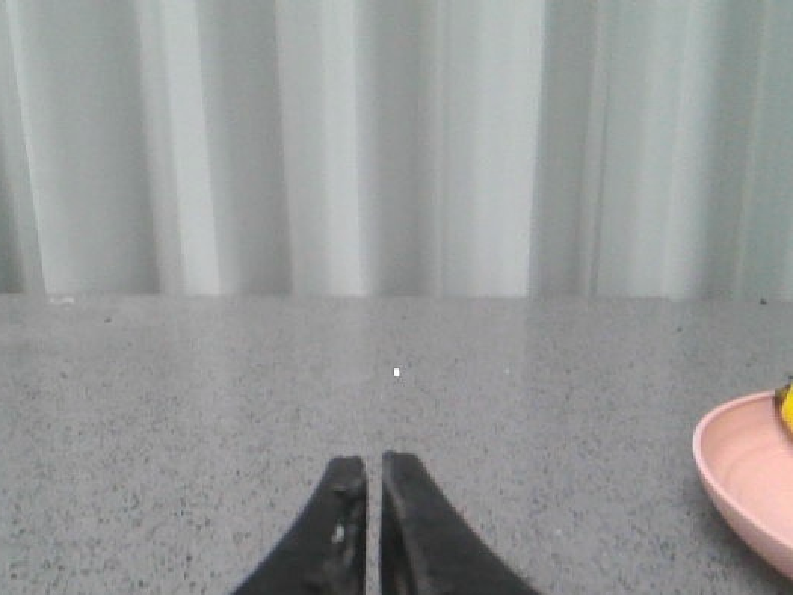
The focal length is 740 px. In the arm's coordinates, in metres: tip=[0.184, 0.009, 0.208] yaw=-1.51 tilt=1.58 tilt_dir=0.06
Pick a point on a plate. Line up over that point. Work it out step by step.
Plate: at (774, 490)
Going straight down, the gripper lands: below the image
Offset right in the image ≈ 0.187 m
Offset up in the image ≈ 0.192 m
Image right, in the arm's axes = (cos(yaw), sin(yaw)) = (cos(-1.51), sin(-1.51)) = (0.061, -0.998)
Image up, in the arm's axes = (-sin(yaw), cos(yaw)) = (0.998, 0.061)
Move = offset right * image right + offset up * image up = 0.187 * (0.061, -0.998) + 0.192 * (0.998, 0.061) = (0.203, -0.175) m
Goal = tip + move = (0.184, 0.009) + (0.203, -0.175) = (0.387, -0.166) m
Length of the move = sqrt(0.203^2 + (-0.175)^2) = 0.268 m
Lined up to begin with (within 0.02 m)? 0.268 >= 0.02, so no
